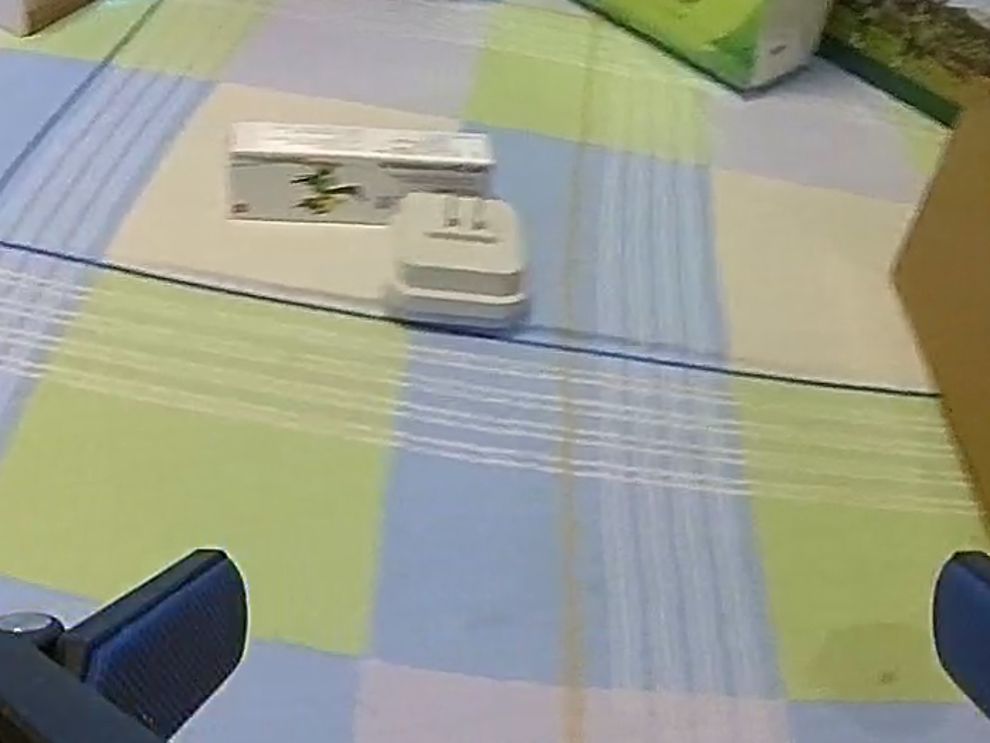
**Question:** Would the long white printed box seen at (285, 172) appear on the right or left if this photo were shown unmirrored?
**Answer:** left

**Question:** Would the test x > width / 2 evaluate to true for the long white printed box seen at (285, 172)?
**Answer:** no

